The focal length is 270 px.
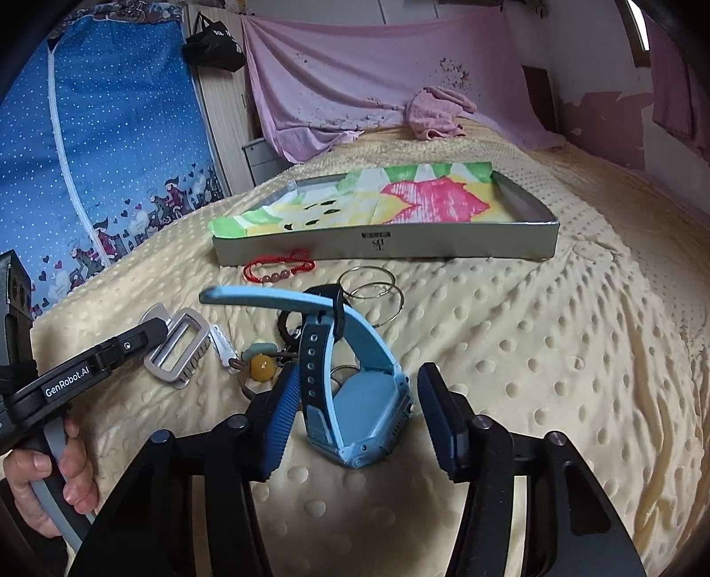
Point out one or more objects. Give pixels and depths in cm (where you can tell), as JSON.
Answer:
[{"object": "light blue watch", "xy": [355, 391], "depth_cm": 12.8}, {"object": "blue wardrobe cover", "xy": [111, 156]}, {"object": "shallow metal tin", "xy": [444, 244], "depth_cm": 21.1}, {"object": "yellow bead", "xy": [262, 366], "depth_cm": 16.3}, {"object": "pink towel", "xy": [437, 111], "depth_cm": 97.4}]

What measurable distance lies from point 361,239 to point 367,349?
0.116 metres

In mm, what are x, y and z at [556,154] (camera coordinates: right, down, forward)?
(930, -675, 883)

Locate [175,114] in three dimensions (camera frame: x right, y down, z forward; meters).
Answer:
(-0.766, -0.783, 0.759)

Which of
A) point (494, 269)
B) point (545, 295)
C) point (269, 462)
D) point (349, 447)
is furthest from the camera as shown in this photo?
point (494, 269)

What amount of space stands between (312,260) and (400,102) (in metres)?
1.405

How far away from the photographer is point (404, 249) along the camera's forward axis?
22.1 cm

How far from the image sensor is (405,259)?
23.3cm

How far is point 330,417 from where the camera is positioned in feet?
0.336

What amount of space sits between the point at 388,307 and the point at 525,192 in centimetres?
23.8

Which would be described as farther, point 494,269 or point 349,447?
point 494,269

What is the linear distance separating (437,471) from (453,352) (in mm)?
68

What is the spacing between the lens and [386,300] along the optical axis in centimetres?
19.1

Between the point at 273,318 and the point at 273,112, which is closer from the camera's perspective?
the point at 273,318

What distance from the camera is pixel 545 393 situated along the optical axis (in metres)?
0.110

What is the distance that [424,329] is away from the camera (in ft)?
0.536

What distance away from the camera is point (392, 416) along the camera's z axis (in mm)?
114

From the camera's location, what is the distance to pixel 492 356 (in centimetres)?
13.4
